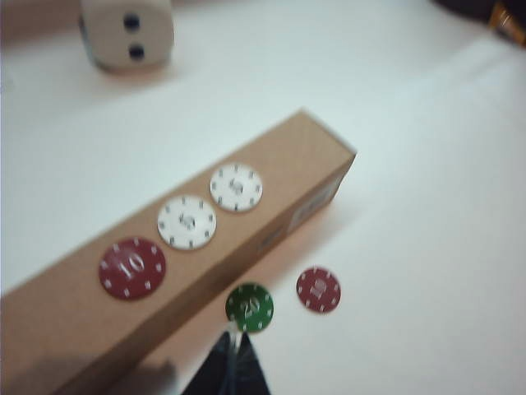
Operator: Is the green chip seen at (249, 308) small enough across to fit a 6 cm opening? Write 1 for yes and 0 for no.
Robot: 1
